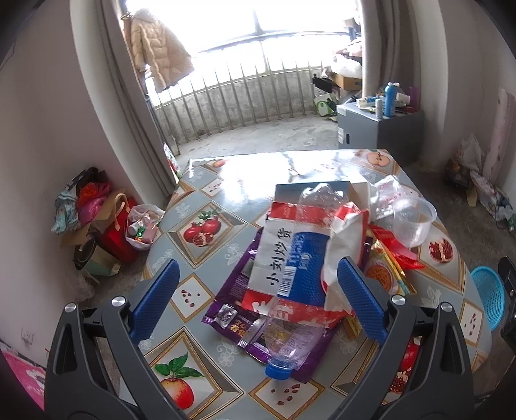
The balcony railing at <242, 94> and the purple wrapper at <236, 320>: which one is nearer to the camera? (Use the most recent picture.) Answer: the purple wrapper
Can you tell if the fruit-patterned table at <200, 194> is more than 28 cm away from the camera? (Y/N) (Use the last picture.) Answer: Y
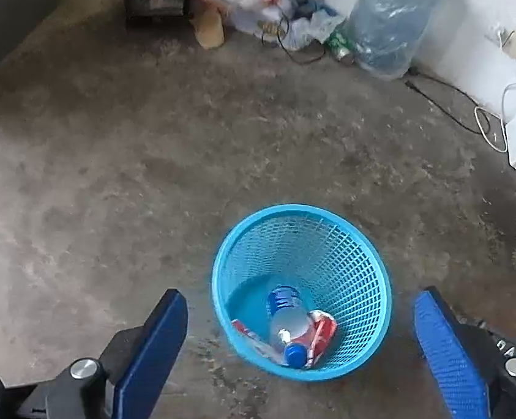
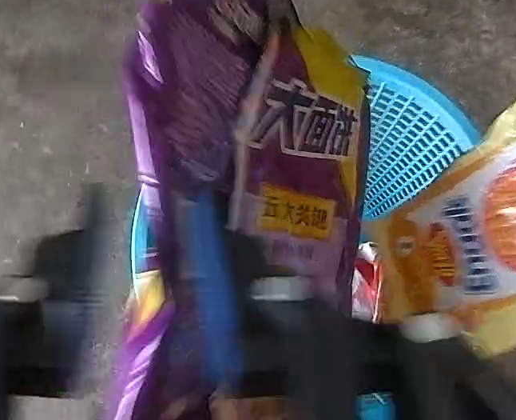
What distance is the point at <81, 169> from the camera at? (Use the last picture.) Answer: about 52.0 cm
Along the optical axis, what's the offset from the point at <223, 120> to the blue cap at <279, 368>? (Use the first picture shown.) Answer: about -205.6 cm
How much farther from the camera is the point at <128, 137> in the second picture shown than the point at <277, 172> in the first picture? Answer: 24.3 cm
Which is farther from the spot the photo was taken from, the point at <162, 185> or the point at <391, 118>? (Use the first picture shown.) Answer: the point at <162, 185>
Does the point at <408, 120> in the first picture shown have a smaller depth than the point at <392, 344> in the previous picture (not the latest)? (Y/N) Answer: N
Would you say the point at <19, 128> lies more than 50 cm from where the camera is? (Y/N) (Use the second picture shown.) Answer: Y
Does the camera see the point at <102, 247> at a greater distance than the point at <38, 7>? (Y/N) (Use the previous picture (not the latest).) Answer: N
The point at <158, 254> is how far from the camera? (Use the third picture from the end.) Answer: about 35.3 cm
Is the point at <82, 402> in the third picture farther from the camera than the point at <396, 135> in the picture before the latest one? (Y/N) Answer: N
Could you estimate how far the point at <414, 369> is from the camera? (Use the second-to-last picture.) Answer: about 66.8 cm
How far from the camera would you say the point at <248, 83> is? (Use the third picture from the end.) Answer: about 193.7 cm
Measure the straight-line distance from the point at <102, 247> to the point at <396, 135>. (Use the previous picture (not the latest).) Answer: about 81.6 cm
